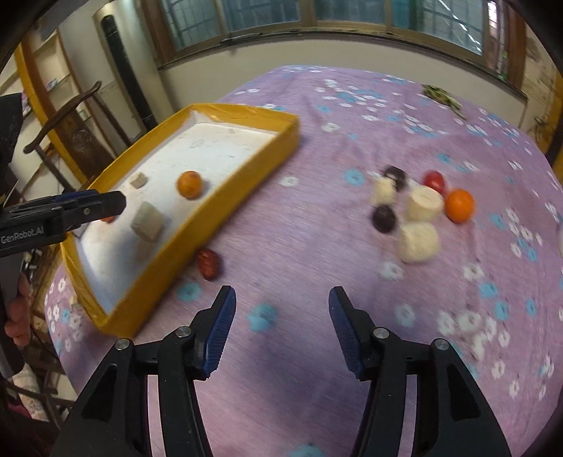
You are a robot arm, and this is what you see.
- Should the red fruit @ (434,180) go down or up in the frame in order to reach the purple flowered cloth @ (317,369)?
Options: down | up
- down
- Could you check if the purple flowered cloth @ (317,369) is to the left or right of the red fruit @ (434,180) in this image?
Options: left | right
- left
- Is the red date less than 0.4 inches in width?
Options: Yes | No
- No
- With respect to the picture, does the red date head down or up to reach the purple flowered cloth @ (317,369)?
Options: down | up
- down
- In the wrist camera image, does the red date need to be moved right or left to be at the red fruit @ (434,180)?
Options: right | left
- right
